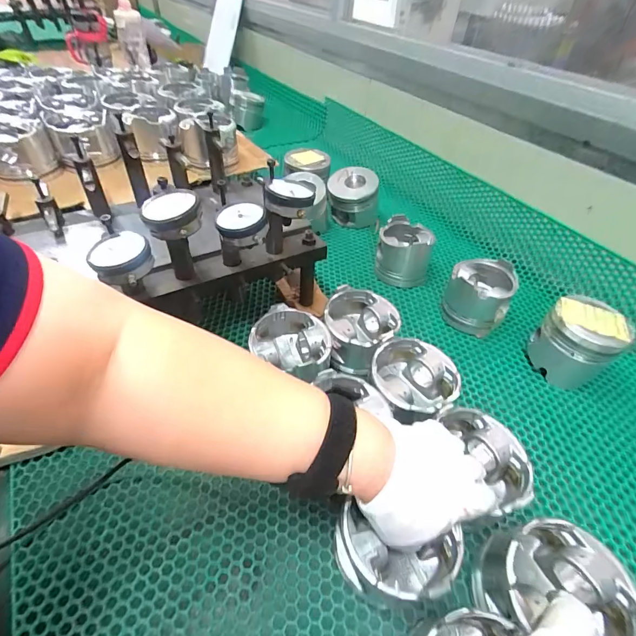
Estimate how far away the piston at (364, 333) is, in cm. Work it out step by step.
Endpoints: (362, 289), (362, 377)
Physical size ≈ 11.9 cm
Size in the image = 377 − 289 = 88 px
Focal length ≈ 360 px
Distance = focal length × physical size ÷ size in the image = 360 × 11.9 ÷ 88 = 48.7 cm
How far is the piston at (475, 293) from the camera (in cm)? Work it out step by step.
Endpoints: (479, 258), (479, 338)
Physical size ≈ 12.4 cm
Size in the image = 338 − 258 = 80 px
Distance = focal length × physical size ÷ size in the image = 360 × 12.4 ÷ 80 = 55.8 cm
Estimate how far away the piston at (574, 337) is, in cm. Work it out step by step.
Endpoints: (544, 379), (615, 309)
Physical size ≈ 13.8 cm
Size in the image = √((615 − 544)² + (379 − 309)²) = 100 px
Distance = focal length × physical size ÷ size in the image = 360 × 13.8 ÷ 100 = 49.7 cm
